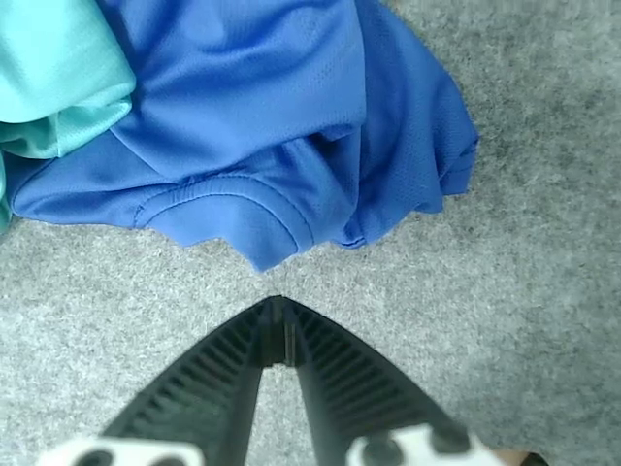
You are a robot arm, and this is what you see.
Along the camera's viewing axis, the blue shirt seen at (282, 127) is 14.7 centimeters out.
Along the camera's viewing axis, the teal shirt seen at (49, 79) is 14.1 centimeters out.
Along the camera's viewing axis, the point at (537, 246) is 18.7 centimeters out.
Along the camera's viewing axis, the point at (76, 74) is 14.4 centimeters out.
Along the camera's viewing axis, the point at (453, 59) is 17.7 centimeters out.
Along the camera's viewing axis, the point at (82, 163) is 18.7 centimeters out.
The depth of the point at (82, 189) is 18.9 centimeters.
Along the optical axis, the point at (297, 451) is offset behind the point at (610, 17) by 5.2 centimeters.
